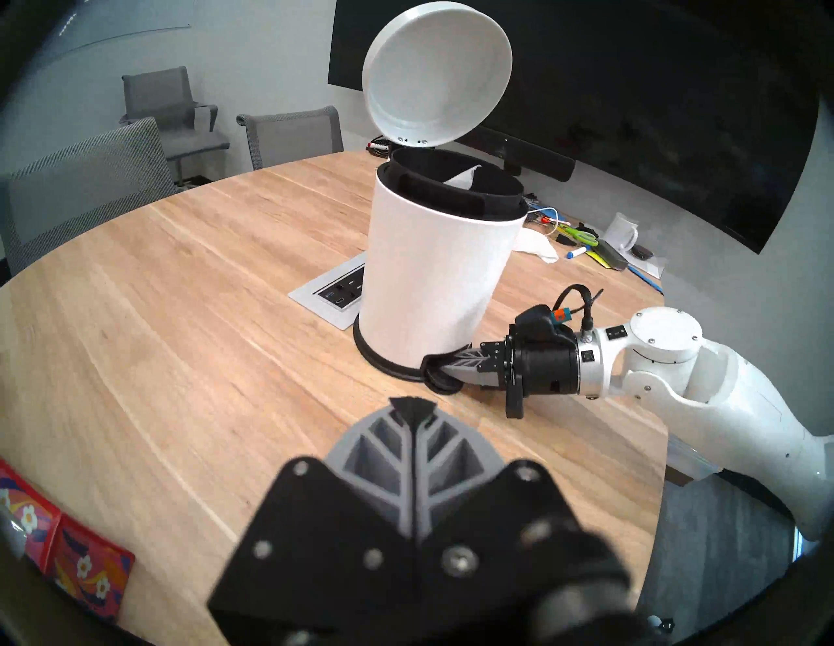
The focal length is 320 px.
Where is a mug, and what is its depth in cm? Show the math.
Pixel: (621, 234)
Edge pixels: (609, 225), (636, 241)
Size in the image = √((636 − 609)² + (241 − 225)²) = 31 px
Real size ≈ 9.7 cm
Depth = focal length × real size ÷ size in the image = 320 × 9.7 ÷ 31 = 100.1 cm
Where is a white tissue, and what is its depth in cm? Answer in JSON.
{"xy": [531, 241], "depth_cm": 78.8}
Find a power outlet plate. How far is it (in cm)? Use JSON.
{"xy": [331, 294], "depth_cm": 52.2}
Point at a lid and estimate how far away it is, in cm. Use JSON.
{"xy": [438, 66], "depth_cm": 33.6}
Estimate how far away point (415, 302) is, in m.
0.35
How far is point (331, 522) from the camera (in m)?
0.06
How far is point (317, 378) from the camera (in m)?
0.40
